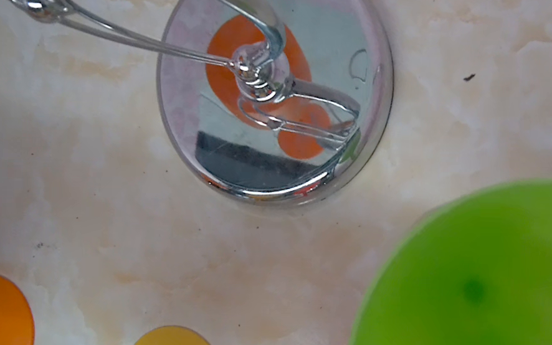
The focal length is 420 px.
From the viewpoint of this photo, point [123, 80] is 12.9 inches away.
The distance between the lens and point [313, 335] is 10.3 inches.
Of point [133, 301] and point [341, 73], the more distant from the viewpoint is point [133, 301].
The actual distance between point [361, 76] and point [313, 335] is close to 6.0 inches.
